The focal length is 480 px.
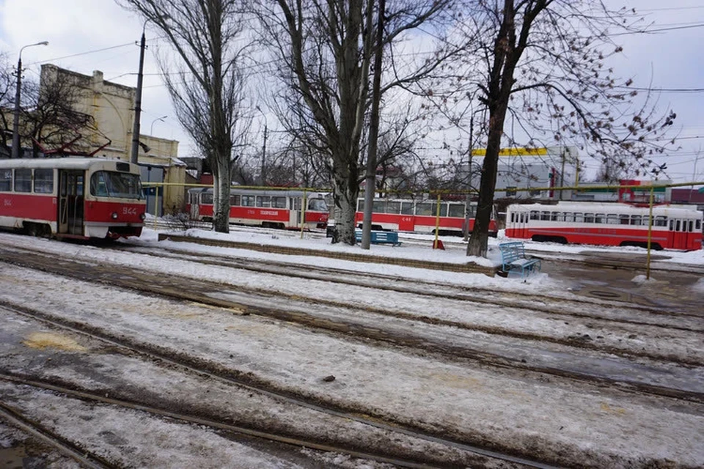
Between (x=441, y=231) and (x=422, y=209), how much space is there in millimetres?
2420

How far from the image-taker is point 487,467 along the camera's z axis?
3072mm

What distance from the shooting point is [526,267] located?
1306cm

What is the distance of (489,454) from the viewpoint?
3215 millimetres

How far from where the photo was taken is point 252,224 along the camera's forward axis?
1364 inches

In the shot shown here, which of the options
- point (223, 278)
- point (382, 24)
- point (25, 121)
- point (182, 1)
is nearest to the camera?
point (223, 278)

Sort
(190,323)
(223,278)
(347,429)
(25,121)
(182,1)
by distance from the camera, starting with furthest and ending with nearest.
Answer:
(25,121)
(182,1)
(223,278)
(190,323)
(347,429)

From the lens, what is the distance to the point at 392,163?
17.0m

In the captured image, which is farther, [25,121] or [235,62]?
[25,121]

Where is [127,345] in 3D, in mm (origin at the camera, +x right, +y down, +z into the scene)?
(-2351, 1166, 5039)

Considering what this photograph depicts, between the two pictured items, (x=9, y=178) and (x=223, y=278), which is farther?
(x=9, y=178)

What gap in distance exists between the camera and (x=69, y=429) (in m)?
3.24

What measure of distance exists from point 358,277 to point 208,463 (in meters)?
8.52

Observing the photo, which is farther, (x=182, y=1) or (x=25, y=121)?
(x=25, y=121)

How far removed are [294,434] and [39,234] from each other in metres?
16.7

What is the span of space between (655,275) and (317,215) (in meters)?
21.3

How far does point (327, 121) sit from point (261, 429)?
13.6 meters

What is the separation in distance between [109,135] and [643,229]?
4640 cm

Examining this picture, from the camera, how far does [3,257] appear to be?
10961mm

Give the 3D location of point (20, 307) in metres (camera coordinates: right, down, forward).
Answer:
(-4.42, 0.97, 6.40)

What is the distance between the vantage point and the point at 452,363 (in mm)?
5070

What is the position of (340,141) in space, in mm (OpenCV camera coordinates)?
(-381, -3131, 16078)

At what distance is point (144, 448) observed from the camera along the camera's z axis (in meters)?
3.03
